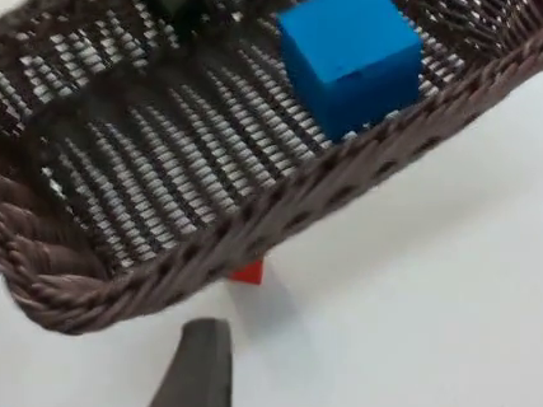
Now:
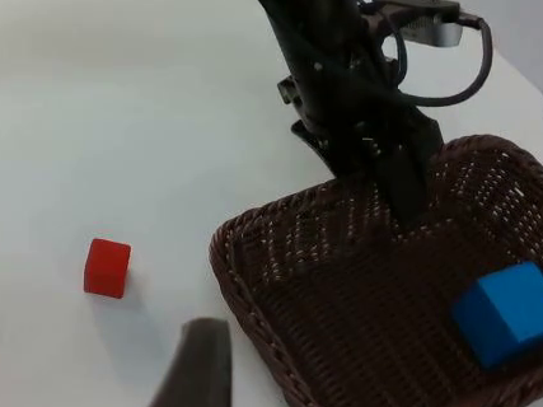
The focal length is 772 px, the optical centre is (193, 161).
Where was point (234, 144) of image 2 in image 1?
hidden
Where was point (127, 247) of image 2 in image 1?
hidden
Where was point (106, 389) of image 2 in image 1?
[243, 383]
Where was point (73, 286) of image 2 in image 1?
hidden
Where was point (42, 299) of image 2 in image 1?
hidden
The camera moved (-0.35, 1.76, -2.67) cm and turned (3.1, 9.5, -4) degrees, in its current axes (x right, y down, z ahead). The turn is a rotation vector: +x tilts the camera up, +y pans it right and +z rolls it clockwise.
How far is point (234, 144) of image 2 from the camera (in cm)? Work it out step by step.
Match in image 1: hidden, so can't triangulate
Depth: about 70.4 cm
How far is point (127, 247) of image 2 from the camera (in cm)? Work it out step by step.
Match in image 1: hidden, so can't triangulate
Depth: about 57.6 cm
